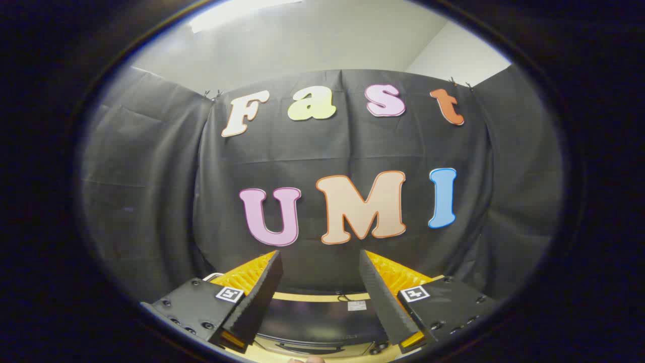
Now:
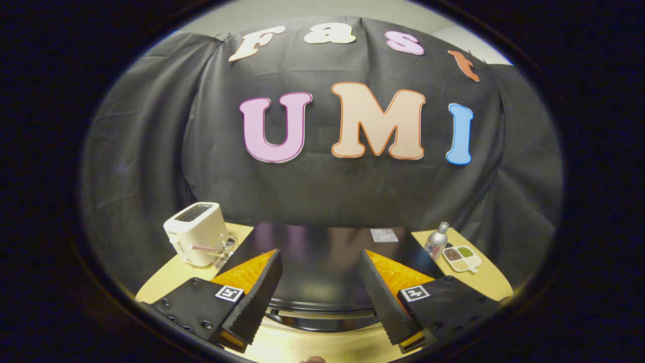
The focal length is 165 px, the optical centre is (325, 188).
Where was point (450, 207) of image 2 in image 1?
[439, 260]
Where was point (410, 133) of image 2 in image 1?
[391, 214]
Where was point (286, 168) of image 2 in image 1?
[287, 249]
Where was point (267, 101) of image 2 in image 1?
[262, 193]
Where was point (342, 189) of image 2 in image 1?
[335, 266]
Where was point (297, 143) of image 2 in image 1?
[293, 233]
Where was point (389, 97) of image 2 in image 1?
[369, 184]
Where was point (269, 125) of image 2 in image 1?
[267, 214]
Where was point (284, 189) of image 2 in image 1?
[287, 266]
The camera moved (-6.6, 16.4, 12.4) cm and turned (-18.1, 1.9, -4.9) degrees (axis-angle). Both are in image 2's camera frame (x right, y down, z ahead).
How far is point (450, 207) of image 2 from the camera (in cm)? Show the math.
Same point in image 1: (439, 260)
Lens distortion: too large to triangulate
Depth by eye: about 59.5 cm
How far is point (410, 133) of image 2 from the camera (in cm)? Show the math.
Same point in image 1: (391, 214)
Lens distortion: too large to triangulate
Depth by eye: about 50.8 cm
